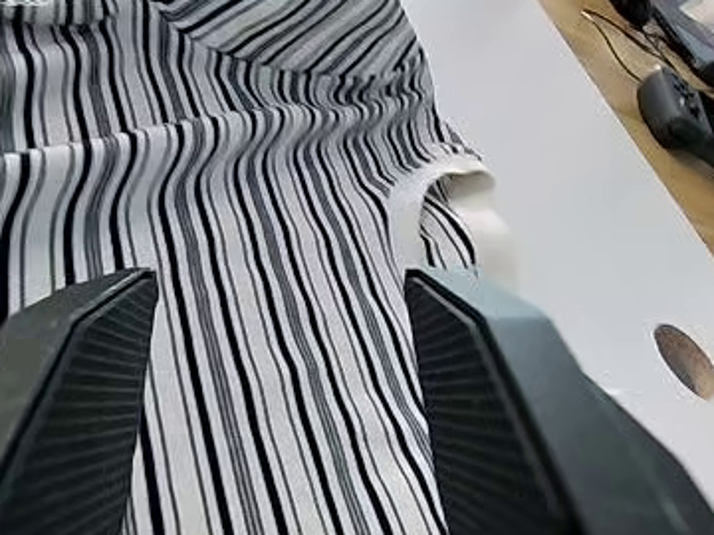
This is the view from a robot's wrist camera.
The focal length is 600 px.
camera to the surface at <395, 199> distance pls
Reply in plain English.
Along the camera's viewing axis, the surface at <395, 199> is 30.1 cm out.

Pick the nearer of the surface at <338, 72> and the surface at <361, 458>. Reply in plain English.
Comparing how far the surface at <338, 72> and the surface at <361, 458> are from the camera, the nearer is the surface at <361, 458>.

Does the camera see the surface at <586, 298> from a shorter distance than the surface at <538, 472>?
no

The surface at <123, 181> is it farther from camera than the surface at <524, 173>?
no

